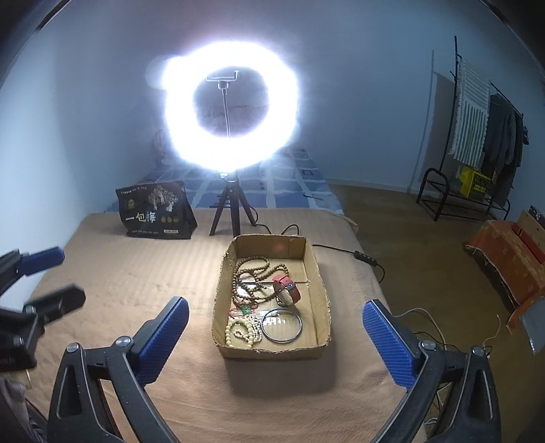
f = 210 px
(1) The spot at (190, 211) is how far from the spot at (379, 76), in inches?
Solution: 71 in
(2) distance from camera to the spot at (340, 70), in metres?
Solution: 1.21 m
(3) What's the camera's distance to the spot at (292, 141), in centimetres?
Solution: 160 cm
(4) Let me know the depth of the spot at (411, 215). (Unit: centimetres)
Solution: 143 cm
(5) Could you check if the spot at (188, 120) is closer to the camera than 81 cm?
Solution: Yes
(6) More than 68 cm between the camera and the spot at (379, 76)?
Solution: Yes
